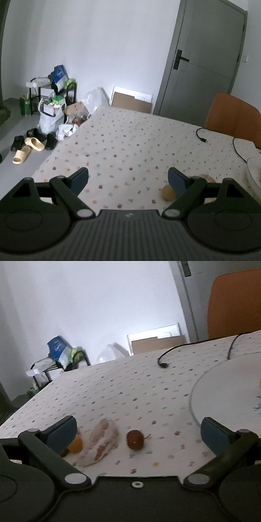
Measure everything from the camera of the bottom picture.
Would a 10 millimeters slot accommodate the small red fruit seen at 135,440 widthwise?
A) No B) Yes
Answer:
A
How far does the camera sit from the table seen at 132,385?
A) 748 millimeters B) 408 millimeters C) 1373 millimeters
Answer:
B
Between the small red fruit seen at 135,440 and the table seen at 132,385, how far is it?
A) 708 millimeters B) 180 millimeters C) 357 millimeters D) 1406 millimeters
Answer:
B
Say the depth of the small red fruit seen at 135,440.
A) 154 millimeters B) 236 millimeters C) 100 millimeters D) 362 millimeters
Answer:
B
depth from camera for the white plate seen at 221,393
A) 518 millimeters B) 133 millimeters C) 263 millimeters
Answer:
C
